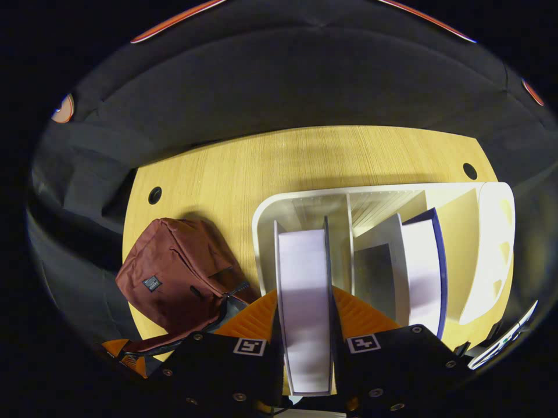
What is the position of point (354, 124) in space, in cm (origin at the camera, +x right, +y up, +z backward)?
(16.3, 21.6, -35.1)

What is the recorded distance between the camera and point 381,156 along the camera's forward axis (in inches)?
13.68

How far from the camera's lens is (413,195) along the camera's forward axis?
17.1 centimetres

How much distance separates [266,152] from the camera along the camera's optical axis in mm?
398

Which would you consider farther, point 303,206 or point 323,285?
point 303,206

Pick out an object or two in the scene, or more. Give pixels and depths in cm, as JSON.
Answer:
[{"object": "bookshelf", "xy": [297, 201], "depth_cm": 18.3}, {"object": "book", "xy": [304, 302], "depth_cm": 11.6}]

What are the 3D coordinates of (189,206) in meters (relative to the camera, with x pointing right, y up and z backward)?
(-0.212, 0.008, -0.406)

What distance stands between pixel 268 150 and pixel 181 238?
0.27 m

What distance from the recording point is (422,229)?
90 mm

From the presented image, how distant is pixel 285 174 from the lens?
38.0 centimetres

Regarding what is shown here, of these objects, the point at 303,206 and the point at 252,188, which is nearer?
the point at 303,206

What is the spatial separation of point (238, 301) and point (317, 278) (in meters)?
0.21

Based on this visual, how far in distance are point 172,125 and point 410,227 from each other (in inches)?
14.60

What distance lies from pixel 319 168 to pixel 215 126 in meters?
0.23

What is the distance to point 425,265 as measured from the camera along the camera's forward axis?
0.08 m

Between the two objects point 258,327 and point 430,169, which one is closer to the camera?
point 258,327

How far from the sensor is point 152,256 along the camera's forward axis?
28.0 cm

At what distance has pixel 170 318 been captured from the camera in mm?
256
